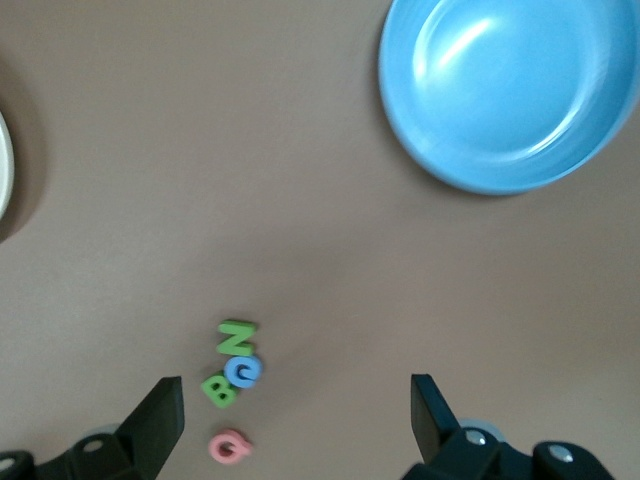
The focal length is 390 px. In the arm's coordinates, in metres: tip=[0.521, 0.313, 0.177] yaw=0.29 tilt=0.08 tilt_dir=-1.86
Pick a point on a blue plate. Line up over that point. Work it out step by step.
Blue plate: pixel (505, 92)
Going straight down, the gripper lands at: (316, 270)
Offset right in the image ≈ 0.153 m
Offset up in the image ≈ 0.148 m
Image right, in the arm's axes = (cos(yaw), sin(yaw)) = (cos(0.29), sin(0.29)) = (0.958, 0.286)
Image up, in the arm's axes = (-sin(yaw), cos(yaw)) = (-0.286, 0.958)
Move = offset right × image right + offset up × image up = 0.153 × (0.958, 0.286) + 0.148 × (-0.286, 0.958) = (0.104, 0.186) m
New position = tip + move = (0.521, 0.313) + (0.104, 0.186) = (0.625, 0.499) m
Length of the move = √(0.104² + 0.186²) = 0.213 m
Lined up before moving (within 0.02 m)? 0.213 ≥ 0.02, so no
